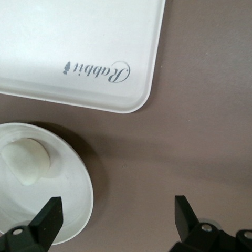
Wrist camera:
Where along the depth axis is point column 115, row 191, counting from the camera in inches? Just the number. -> 12.0
In this picture, how far from the camera is the bun near column 26, row 162 in inches? Just the number. -> 10.6
Which sits closer to the camera, point column 37, row 200 or point column 74, row 106, in this frame? -> point column 74, row 106
